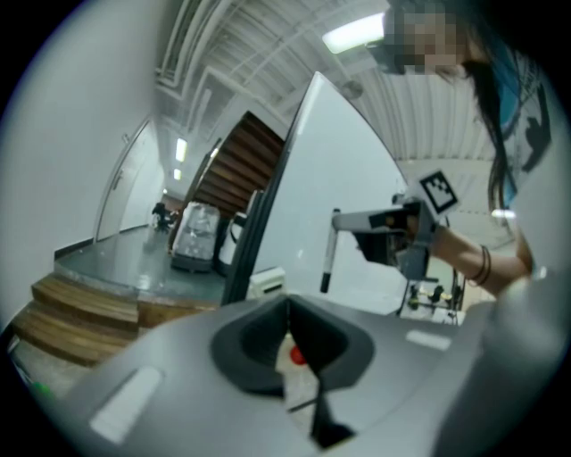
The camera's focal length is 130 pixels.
What distance is the whiteboard at (343,170) from the camera at, in feet? Reply in plain English.
Answer:
Seen from the camera, the whiteboard at (343,170) lies at a depth of 1.2 ft.
Depth of the surface at (397,159) from the viewer, in feet? Reply in plain English.
Answer:
Relative to the camera, the surface at (397,159) sits at a depth of 5.8 ft.
For this image, determine the depth of the surface at (268,124). (Unit: feet) Reply in plain English.
Answer:
The surface at (268,124) has a depth from the camera of 5.8 ft.
Measure the whiteboard at (343,170) to the surface at (233,173), straight line. (Unit: feet) Reply in plain English.
Answer:
The distance of the whiteboard at (343,170) from the surface at (233,173) is about 8.2 ft.
Range to the surface at (340,163), in feet? Reply in plain English.
Answer:
Measured from the camera, the surface at (340,163) is 1.2 ft away.
Give the depth of the surface at (233,173) relative to the camera. (Unit: feet) Reply in plain English.
Answer:
Measured from the camera, the surface at (233,173) is 7.8 ft away.
How far is the surface at (340,163) located from the surface at (397,159), in feet? Reply in plain English.
Answer:
The distance from the surface at (340,163) to the surface at (397,159) is 8.0 ft.
Can you tell how far the surface at (205,210) is from the camera, in feet? Reply in plain English.
Answer:
From the viewpoint of this photo, the surface at (205,210) is 6.9 ft away.
